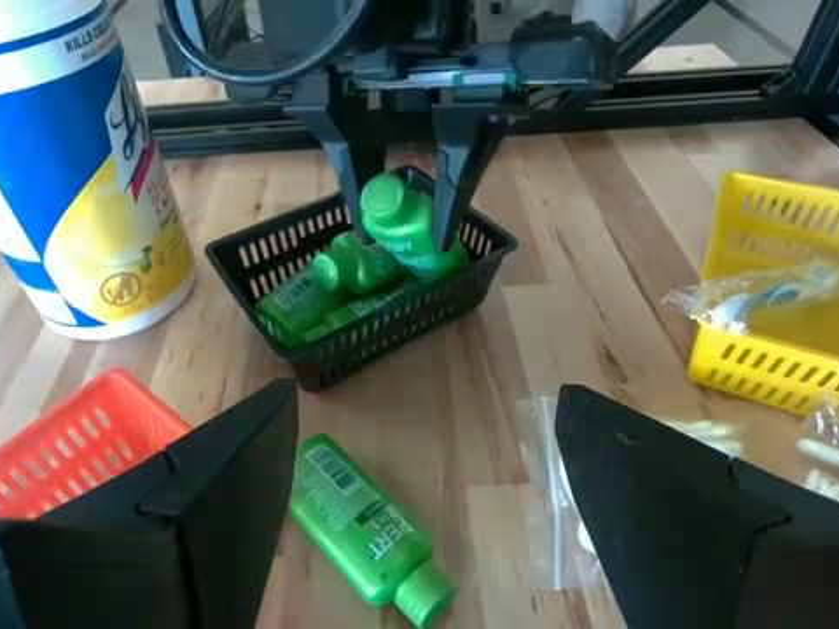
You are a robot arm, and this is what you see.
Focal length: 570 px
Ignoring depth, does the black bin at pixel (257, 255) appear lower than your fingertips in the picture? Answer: No.
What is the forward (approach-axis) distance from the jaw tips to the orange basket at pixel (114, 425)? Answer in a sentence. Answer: The fingertips would draw even with the orange basket at pixel (114, 425) after a forward move of 14.6 centimeters.
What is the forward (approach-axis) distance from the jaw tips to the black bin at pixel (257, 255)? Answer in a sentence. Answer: The fingertips would draw even with the black bin at pixel (257, 255) after a forward move of 25.5 centimeters.
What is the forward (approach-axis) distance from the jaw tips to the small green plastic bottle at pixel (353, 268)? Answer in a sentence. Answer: The fingertips would draw even with the small green plastic bottle at pixel (353, 268) after a forward move of 21.9 centimeters.
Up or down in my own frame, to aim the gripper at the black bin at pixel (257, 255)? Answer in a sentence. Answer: In gripper coordinates, pointing straight at the black bin at pixel (257, 255) requires the gripper to move down.
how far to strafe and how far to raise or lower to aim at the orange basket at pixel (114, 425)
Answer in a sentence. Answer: The horizontal and vertical correction to target the orange basket at pixel (114, 425) is 14.1 centimeters left and 8.8 centimeters down.
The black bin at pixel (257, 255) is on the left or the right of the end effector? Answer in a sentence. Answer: Relative to the gripper, the black bin at pixel (257, 255) is on the left.
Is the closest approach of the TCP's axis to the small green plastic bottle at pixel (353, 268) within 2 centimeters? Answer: no
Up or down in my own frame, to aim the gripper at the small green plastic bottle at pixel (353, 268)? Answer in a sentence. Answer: In the gripper's frame, pointing straight at the small green plastic bottle at pixel (353, 268) requires the gripper to move down.
